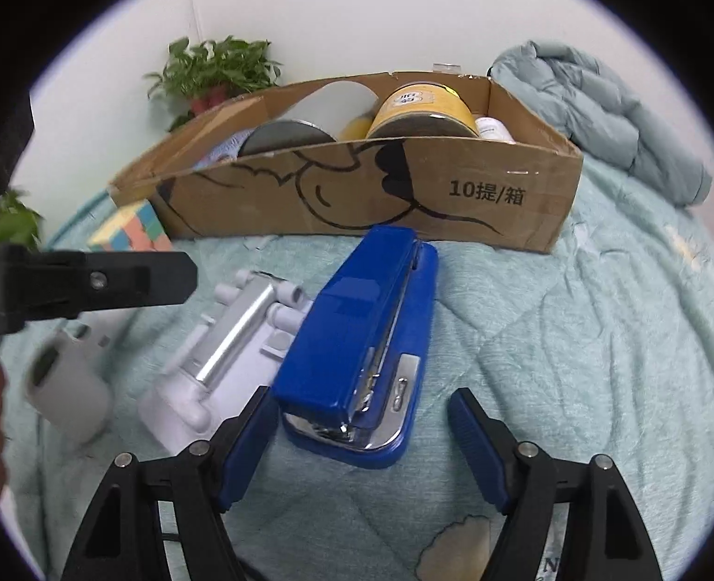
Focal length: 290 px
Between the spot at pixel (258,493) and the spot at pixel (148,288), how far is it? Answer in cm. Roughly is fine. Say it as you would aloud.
nine centimetres

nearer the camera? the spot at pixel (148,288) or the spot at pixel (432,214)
the spot at pixel (148,288)

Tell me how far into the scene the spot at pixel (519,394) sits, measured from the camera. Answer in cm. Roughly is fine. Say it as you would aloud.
eleven centimetres

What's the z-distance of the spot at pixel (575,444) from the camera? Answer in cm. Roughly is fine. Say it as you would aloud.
eight centimetres

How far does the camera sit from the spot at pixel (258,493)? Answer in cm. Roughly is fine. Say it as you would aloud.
nine centimetres

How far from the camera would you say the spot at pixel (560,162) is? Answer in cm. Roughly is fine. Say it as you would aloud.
twelve centimetres

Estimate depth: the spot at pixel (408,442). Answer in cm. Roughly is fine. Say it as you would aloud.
ten centimetres

